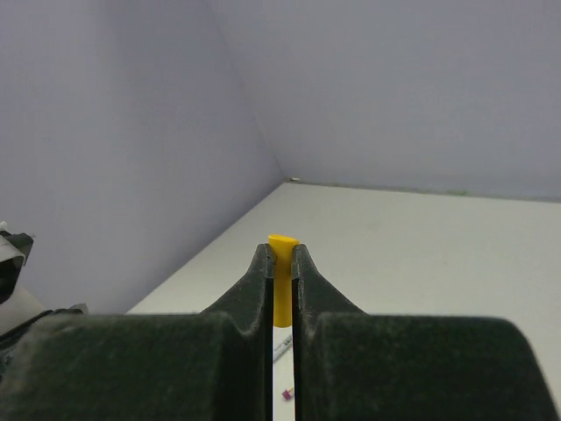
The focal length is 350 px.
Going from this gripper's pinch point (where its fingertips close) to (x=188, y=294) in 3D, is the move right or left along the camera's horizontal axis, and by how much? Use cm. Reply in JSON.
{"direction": "left", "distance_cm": 20.1}

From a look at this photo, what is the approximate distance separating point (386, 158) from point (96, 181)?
1.983 ft

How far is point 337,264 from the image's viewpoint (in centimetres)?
60.4

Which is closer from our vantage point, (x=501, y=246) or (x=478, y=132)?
(x=501, y=246)

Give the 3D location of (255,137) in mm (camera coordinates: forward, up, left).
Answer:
(935, 211, 84)

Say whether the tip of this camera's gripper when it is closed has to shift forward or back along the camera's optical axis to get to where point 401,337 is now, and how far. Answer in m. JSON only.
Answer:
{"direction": "back", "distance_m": 0.116}

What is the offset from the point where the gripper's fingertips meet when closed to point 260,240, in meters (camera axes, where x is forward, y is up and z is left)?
(0.623, -0.041, 0.056)

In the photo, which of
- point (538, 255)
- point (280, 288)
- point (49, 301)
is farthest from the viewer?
point (49, 301)

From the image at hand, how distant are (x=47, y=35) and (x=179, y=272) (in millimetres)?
521

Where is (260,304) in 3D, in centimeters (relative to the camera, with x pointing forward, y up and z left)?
(8.3, -2.2, 0.6)

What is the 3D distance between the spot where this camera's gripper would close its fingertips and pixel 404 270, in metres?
0.430

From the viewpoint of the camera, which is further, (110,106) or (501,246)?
(110,106)

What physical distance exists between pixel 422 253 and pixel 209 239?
0.534 m

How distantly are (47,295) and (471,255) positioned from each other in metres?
0.762

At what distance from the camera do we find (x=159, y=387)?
0.102ft

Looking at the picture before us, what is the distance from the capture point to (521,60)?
0.481m

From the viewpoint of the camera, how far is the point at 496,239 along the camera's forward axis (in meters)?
0.512

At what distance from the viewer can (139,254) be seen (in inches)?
30.35

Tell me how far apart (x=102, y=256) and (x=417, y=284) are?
620 millimetres

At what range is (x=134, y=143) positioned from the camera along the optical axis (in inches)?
28.77

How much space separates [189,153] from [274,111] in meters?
0.240

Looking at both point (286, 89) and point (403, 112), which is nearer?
point (403, 112)

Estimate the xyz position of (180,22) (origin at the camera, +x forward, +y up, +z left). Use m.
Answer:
(0.756, 0.427, 0.236)

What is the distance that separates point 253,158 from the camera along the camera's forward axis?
3.086ft

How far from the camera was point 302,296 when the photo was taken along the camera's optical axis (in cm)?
8.9

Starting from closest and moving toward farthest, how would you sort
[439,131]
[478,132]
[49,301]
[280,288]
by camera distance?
[280,288] → [478,132] → [439,131] → [49,301]

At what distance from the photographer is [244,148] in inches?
36.07
